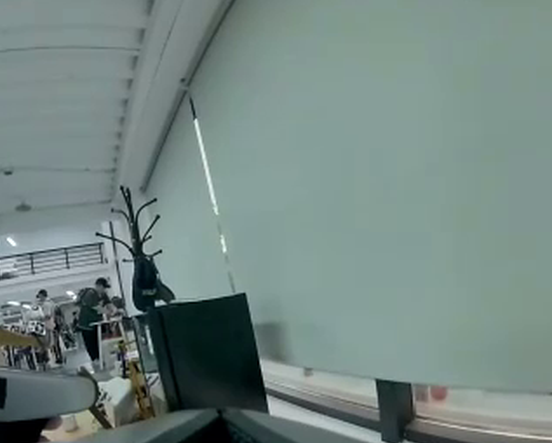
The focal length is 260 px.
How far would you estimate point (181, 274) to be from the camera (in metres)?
2.144

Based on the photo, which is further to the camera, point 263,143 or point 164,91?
point 164,91

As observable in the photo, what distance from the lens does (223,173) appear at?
149.4 cm

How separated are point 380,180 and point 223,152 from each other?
0.954 meters

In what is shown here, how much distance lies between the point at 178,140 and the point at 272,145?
1.211m

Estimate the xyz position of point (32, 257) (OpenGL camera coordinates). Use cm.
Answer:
(-604.3, -58.6, -489.9)

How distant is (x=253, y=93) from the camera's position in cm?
123.9

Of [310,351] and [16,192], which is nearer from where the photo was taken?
[310,351]

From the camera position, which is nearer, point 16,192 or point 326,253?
point 326,253

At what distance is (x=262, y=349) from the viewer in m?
1.263

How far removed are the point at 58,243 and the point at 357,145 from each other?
7.483 m

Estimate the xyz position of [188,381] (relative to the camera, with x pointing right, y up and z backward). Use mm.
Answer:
(-281, -525, -734)

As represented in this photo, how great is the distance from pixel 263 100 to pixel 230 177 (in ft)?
1.428

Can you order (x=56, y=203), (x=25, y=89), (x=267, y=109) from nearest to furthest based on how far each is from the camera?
(x=267, y=109) < (x=25, y=89) < (x=56, y=203)

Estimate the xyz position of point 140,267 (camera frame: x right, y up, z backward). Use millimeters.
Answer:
(-673, -211, -1184)

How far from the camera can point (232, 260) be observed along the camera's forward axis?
4.806ft

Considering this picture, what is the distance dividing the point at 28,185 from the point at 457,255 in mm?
3971

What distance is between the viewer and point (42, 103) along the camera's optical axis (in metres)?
1.685

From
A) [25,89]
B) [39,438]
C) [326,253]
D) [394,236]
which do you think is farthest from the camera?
[25,89]

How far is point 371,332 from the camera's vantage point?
2.578 feet

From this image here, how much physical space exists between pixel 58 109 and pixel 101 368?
11.591 ft

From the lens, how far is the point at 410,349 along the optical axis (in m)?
0.681

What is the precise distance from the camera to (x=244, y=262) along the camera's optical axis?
1.361 metres
